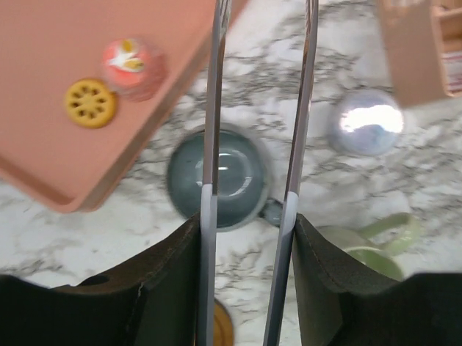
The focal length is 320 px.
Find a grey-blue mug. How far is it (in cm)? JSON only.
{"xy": [244, 179], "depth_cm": 25.4}
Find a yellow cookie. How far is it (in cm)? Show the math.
Position in the image: (90, 102)
Edge pixels: (71, 86), (109, 121)
Apparent span = √((109 - 71)² + (121 - 86)²) = 52 px
True span ≈ 4.6 cm
Distance from the camera = focal length · true span / apparent span = 320 · 4.6 / 52 = 28.3 cm
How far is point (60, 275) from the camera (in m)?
0.332
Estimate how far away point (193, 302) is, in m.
0.113
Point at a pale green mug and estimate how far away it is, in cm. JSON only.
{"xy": [361, 250], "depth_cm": 26.0}
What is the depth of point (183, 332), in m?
0.098
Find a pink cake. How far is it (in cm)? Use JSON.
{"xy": [133, 61], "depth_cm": 26.7}
